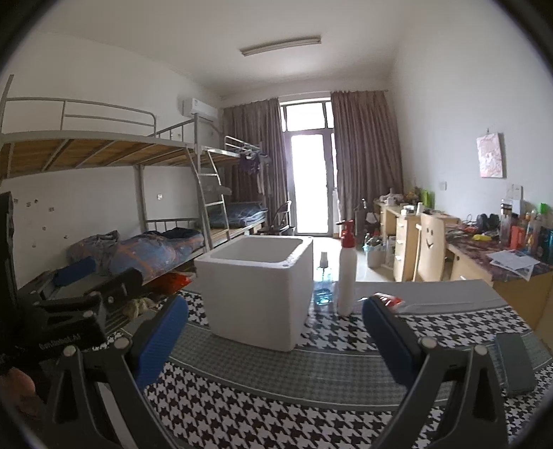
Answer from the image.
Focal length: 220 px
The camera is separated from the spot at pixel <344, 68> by 117 in.
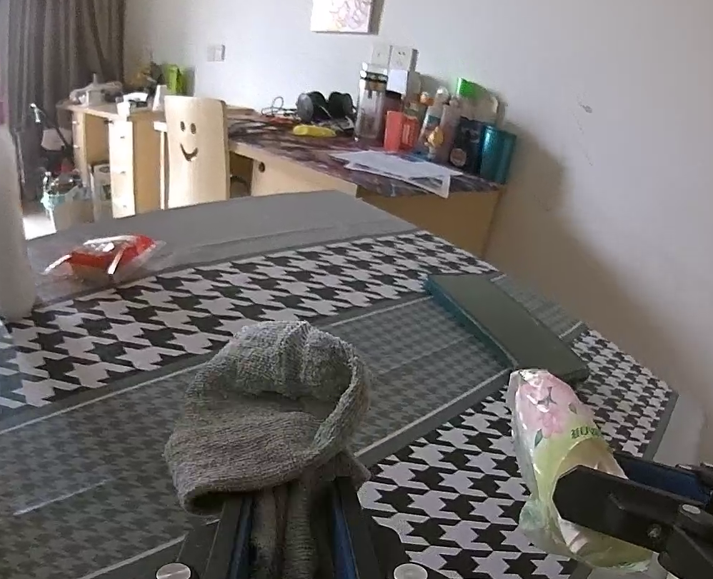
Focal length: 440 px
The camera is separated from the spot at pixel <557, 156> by 41 in.
